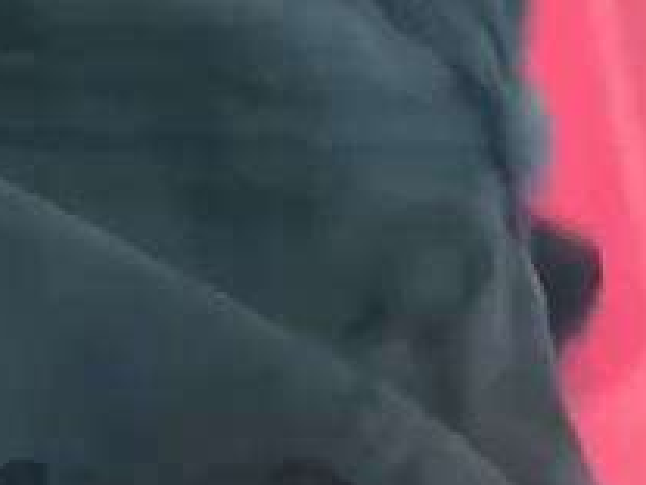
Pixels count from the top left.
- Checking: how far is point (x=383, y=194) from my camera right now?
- It's about 6.4 inches away.
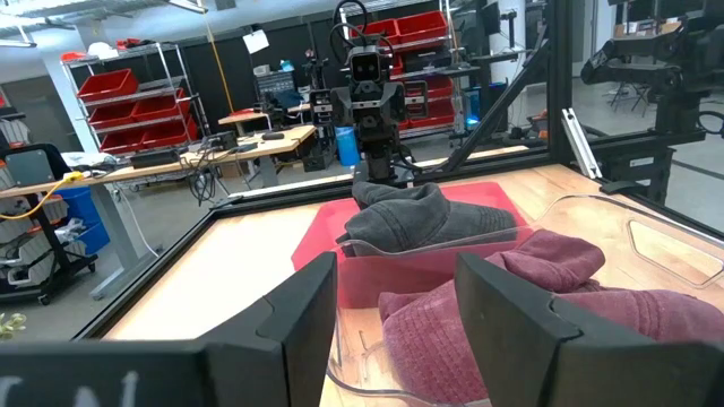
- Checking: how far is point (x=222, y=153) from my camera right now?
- It's about 81.6 inches away.
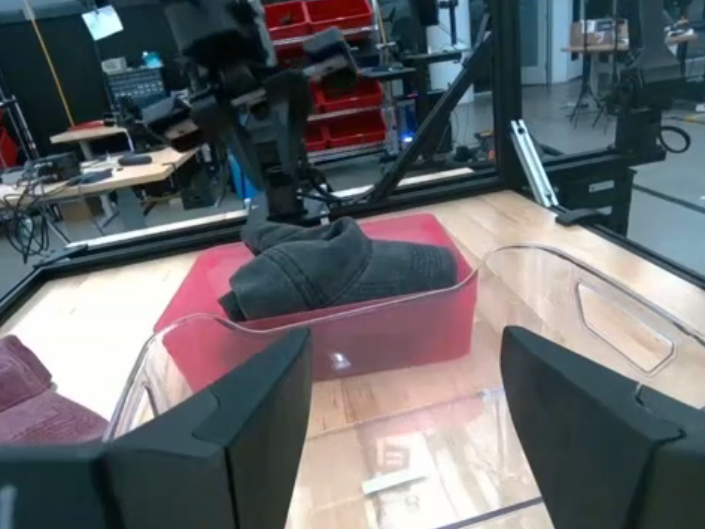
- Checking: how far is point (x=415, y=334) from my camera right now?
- It's about 15.1 inches away.
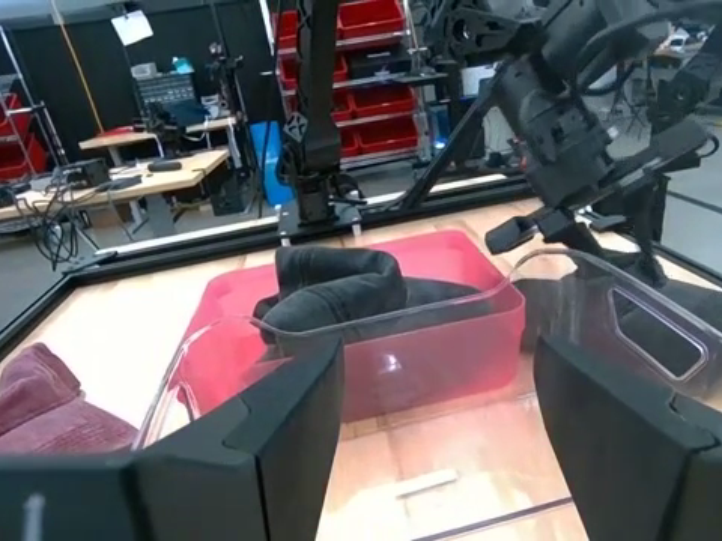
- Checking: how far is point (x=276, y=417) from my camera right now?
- It's about 2.7 inches away.
